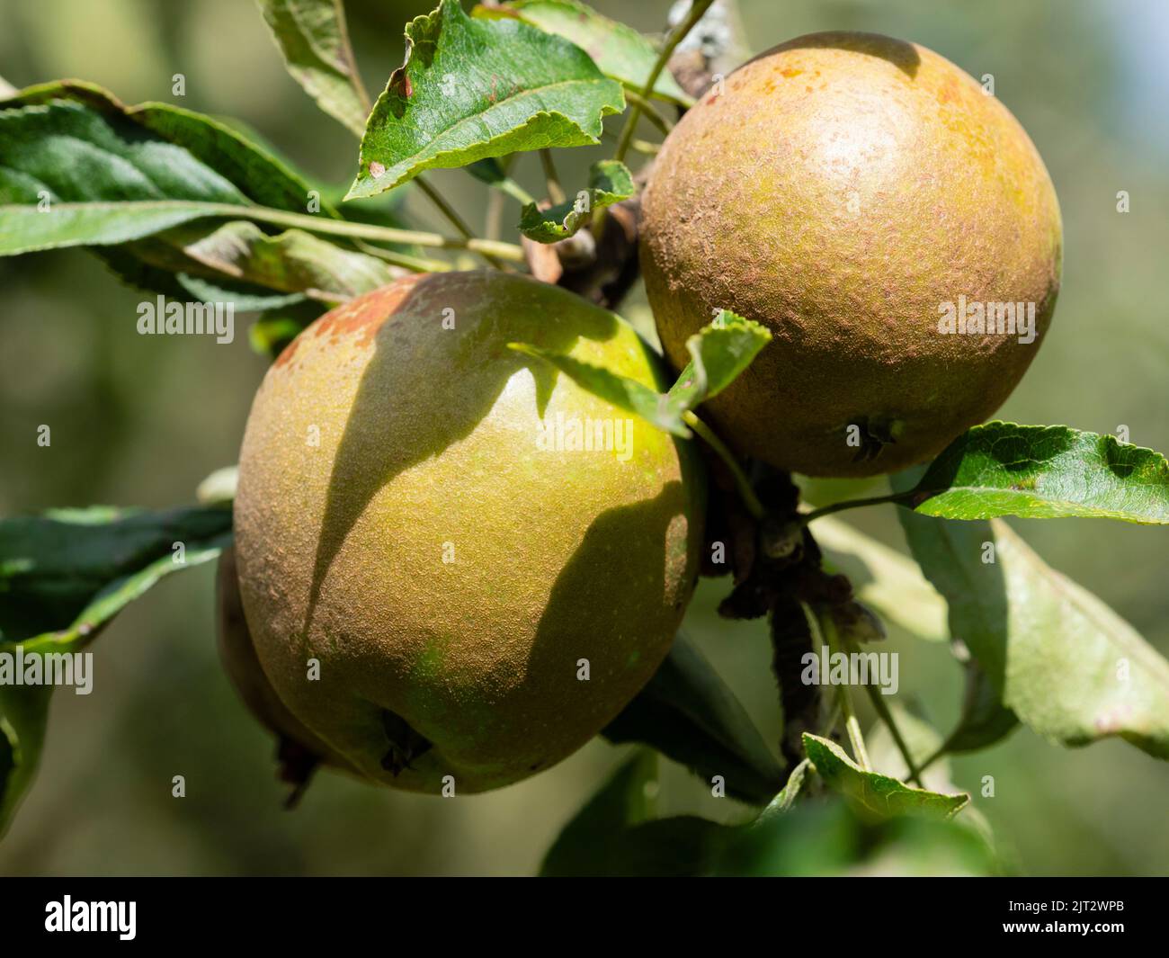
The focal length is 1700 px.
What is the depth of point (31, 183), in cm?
27.8
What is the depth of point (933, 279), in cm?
23.9
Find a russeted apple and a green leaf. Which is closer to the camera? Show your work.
Russeted apple: at (459, 530), depth ≈ 23.9 cm
Green leaf: at (852, 846), depth ≈ 19.8 cm
Compare the depths: 19.8 < 23.9
Closer: green leaf
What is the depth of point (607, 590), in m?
0.246
